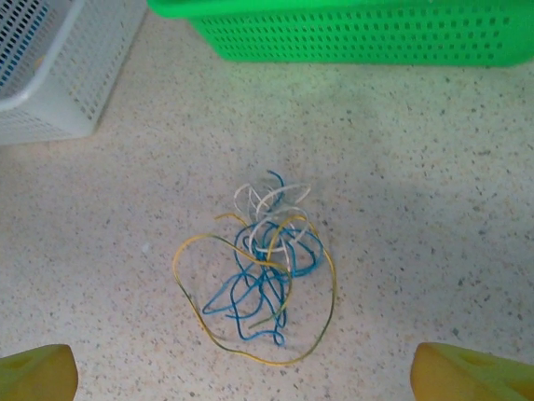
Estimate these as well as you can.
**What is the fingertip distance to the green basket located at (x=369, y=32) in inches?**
10.9 inches

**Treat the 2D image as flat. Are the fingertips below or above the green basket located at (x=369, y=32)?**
below

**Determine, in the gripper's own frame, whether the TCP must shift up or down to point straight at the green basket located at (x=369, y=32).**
up

